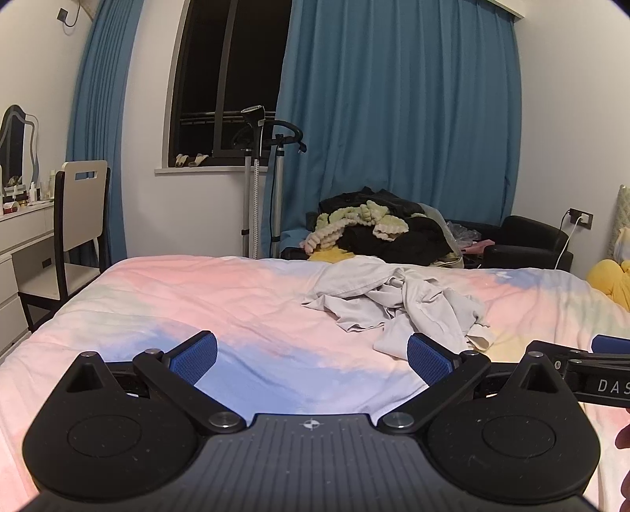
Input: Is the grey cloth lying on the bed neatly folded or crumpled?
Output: Crumpled
Input: The bed @ (x=221, y=299) or the garment steamer stand @ (x=278, y=190), farther from camera?
Output: Of the bed @ (x=221, y=299) and the garment steamer stand @ (x=278, y=190), the more remote from the camera is the garment steamer stand.
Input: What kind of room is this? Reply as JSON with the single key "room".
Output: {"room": "bedroom"}
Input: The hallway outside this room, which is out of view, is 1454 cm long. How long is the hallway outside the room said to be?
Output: 1454 cm
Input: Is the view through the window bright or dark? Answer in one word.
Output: Dark
Input: From where the camera stands, is the chair @ (x=75, y=220) or the spot @ (x=528, y=240) closer?
Output: In this photo, of the chair @ (x=75, y=220) and the spot @ (x=528, y=240), the one closer to the camera is the chair.
